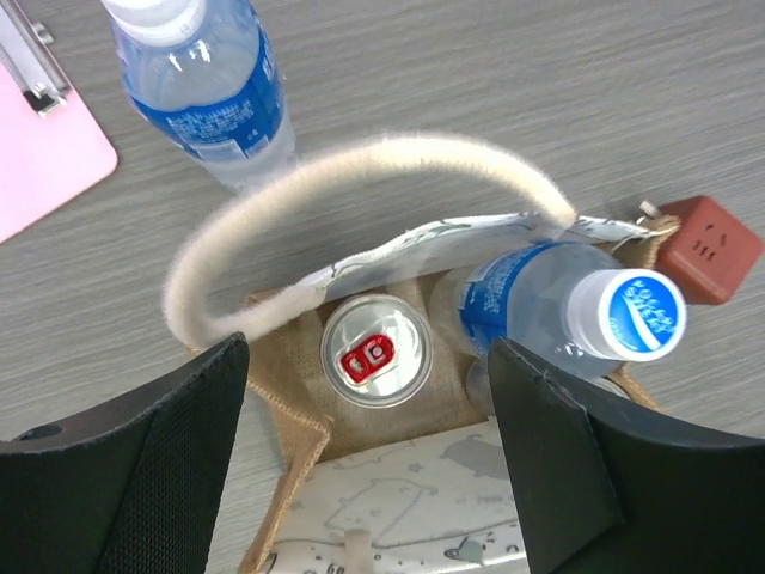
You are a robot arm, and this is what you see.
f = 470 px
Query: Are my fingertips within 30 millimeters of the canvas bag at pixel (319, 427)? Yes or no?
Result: no
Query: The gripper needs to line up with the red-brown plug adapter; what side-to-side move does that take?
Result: 222 millimeters to the right
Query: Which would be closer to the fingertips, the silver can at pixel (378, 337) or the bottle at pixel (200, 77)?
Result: the silver can
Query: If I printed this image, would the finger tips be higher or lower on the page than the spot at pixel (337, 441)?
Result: higher
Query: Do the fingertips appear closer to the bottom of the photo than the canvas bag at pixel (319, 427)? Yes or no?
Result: no
